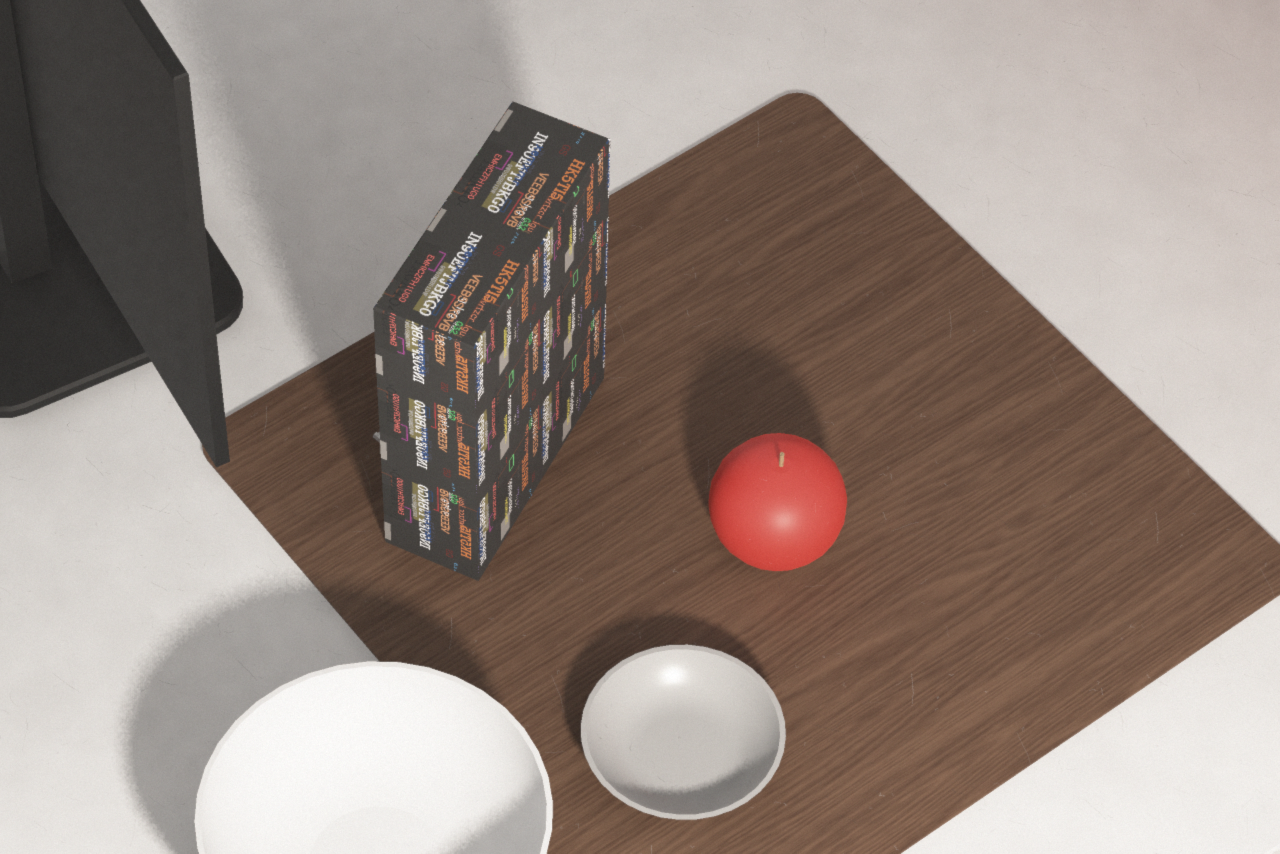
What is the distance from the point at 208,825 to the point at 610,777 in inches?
8.34

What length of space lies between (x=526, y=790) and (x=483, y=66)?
0.530m

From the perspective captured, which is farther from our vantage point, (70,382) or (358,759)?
(70,382)

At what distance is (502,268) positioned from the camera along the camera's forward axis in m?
1.975

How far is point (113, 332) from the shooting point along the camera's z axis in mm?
2200

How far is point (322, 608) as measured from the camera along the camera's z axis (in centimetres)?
210.5

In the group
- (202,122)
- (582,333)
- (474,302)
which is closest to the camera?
(474,302)

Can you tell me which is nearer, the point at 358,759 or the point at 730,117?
the point at 358,759

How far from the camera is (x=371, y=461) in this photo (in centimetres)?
216.1

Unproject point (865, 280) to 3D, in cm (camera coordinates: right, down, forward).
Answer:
(13.0, -8.5, 224.5)

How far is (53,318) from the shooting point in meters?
2.205

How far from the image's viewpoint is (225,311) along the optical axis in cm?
221.0

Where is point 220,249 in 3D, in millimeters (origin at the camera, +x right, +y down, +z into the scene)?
(-243, -103, 2250)

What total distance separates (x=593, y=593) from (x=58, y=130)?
38.0 cm

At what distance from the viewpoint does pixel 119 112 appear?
6.320 ft

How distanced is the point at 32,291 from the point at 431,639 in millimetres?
327

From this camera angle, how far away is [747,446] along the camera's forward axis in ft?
6.875
